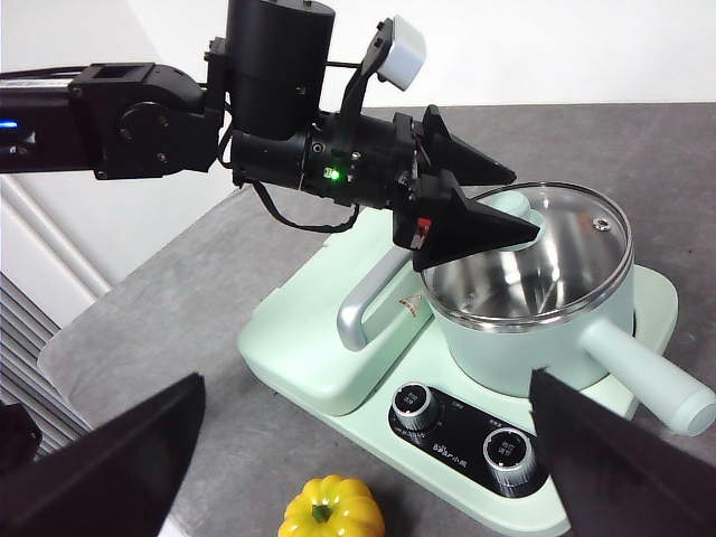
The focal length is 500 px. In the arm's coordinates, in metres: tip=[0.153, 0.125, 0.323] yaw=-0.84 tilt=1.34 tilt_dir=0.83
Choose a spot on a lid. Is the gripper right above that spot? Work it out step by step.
Lid: at (587, 235)
Where the gripper would land: below the picture
Offset right in the picture ≈ 0.113 m
Offset up in the picture ≈ 0.243 m
Picture right, in the arm's axes = (cos(yaw), sin(yaw)) = (cos(-0.84), sin(-0.84)) = (0.667, -0.745)
Picture up, in the arm's axes = (-sin(yaw), cos(yaw)) = (0.745, 0.667)
Move = offset right × picture right + offset up × picture up = 0.113 × (0.667, -0.745) + 0.243 × (0.745, 0.667) = (0.256, 0.078) m
Target = tip + move = (0.153, 0.125) + (0.256, 0.078) = (0.409, 0.203) m
Length of the move = √(0.256² + 0.078²) = 0.268 m
Lined up (within 0.02 m)? 0.268 ≥ 0.02, so no
